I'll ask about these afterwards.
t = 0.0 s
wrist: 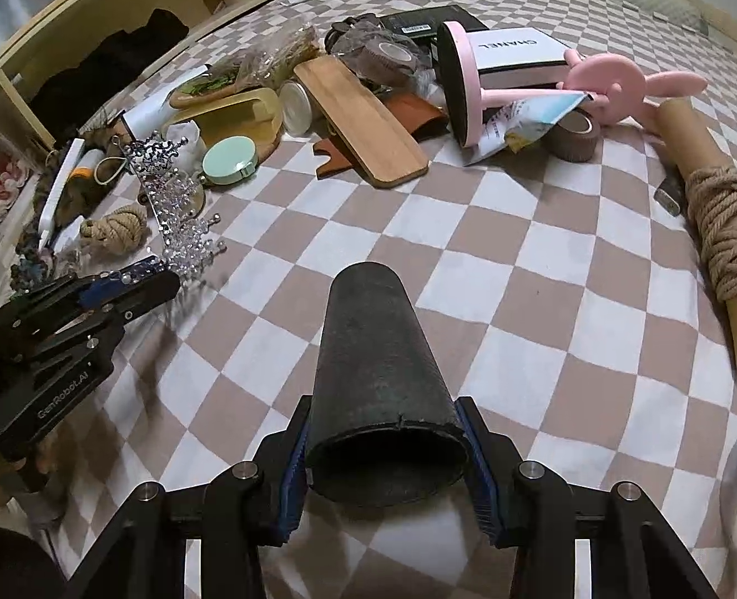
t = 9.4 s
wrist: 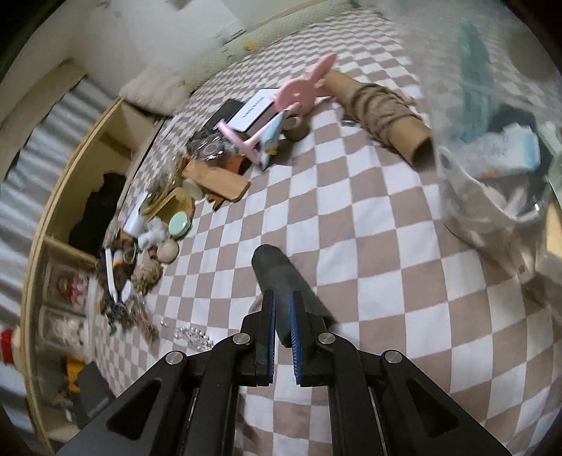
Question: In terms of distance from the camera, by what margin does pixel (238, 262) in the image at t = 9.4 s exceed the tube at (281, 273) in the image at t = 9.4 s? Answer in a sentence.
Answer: Pixel (238, 262) in the image at t = 9.4 s is farther by 81 mm.

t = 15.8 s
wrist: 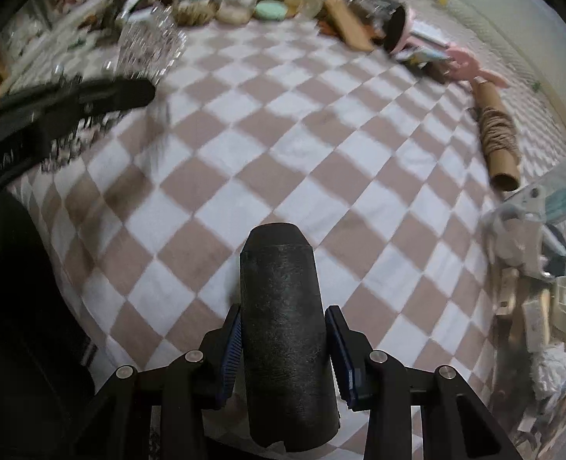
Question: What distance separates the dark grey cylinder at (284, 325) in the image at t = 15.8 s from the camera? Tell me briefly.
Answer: Roughly 92 mm from the viewpoint.

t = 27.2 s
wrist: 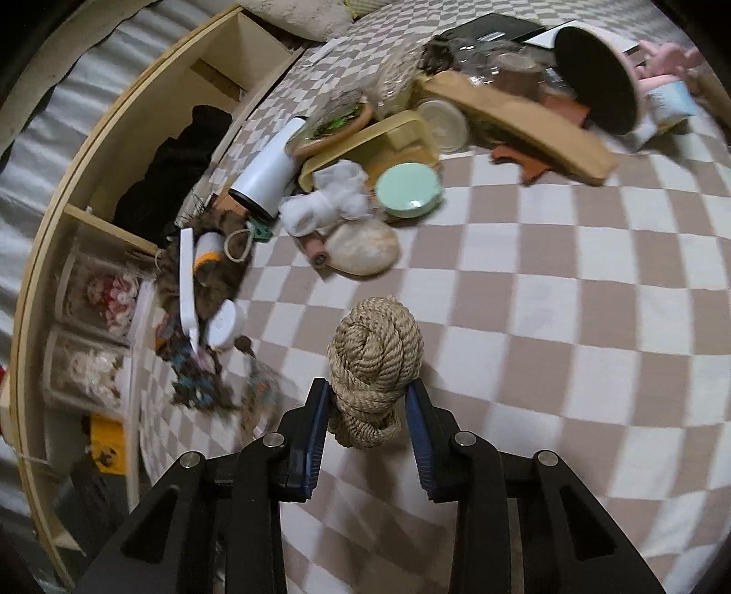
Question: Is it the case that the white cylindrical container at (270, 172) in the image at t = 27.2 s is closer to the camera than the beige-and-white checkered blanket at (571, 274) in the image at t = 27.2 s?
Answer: nope

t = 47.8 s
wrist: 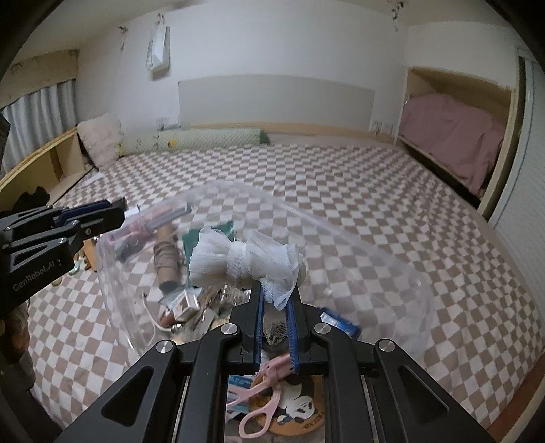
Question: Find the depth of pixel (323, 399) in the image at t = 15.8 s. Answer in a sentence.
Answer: The depth is 81 mm.

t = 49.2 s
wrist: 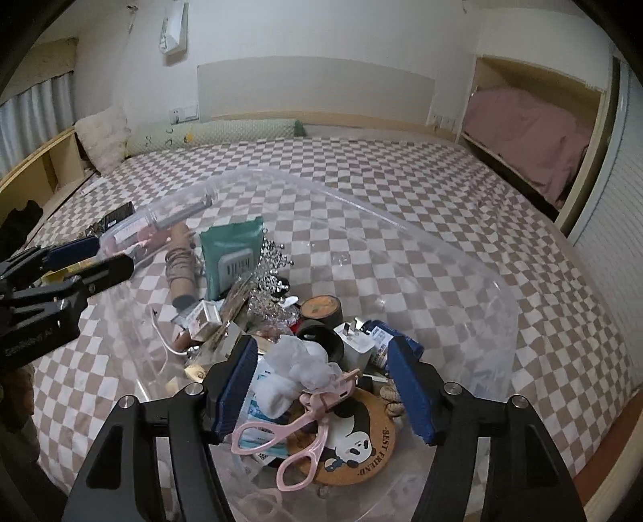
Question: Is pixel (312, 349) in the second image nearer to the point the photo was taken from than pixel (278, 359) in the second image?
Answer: yep

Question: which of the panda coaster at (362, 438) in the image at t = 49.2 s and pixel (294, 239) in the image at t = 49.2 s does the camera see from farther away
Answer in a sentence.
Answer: I think pixel (294, 239) in the image at t = 49.2 s.

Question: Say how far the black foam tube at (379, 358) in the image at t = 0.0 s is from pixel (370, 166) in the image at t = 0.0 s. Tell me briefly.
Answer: Looks like 154 mm.

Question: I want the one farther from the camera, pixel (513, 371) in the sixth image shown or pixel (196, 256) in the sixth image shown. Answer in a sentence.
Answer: Pixel (196, 256) in the sixth image shown lies farther out.

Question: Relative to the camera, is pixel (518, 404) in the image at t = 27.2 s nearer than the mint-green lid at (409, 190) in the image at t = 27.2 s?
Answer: yep

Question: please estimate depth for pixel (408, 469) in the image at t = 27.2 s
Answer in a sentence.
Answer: It's roughly 145 mm from the lens.

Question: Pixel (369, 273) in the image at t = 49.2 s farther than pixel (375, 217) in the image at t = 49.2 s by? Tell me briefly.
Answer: Something like 206 mm.

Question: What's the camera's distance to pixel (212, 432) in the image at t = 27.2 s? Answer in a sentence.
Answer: I'd estimate 239 mm.

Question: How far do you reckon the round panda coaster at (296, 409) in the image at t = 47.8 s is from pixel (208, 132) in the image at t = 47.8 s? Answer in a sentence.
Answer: It's about 1216 mm.

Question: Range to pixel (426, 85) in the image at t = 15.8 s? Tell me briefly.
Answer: Close to 246 mm.

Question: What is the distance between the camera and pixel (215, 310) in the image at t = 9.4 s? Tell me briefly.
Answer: 262 mm from the camera.

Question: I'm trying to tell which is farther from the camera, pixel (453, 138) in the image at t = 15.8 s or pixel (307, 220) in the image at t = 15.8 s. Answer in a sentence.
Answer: Pixel (453, 138) in the image at t = 15.8 s is further.

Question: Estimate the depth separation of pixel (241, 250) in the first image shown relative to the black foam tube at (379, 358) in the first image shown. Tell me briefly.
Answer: 117 mm, approximately.

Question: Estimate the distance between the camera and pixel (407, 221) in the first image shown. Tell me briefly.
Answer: 200 mm, roughly.

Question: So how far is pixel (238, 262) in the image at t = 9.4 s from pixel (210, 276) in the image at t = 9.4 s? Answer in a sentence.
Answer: That's roughly 55 mm.

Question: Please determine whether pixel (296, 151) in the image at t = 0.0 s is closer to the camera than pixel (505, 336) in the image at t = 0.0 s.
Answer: nope

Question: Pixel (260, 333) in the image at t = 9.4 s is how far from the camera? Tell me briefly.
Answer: Estimated at 84 mm.

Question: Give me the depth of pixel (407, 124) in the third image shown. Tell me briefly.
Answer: 208 mm.

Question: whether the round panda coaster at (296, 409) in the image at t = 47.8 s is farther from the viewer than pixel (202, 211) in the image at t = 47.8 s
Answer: nope

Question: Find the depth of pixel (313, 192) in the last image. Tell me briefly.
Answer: Approximately 285 mm.

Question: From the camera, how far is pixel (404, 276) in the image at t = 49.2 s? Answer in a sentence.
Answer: The camera is 453 mm from pixel (404, 276) in the image at t = 49.2 s.

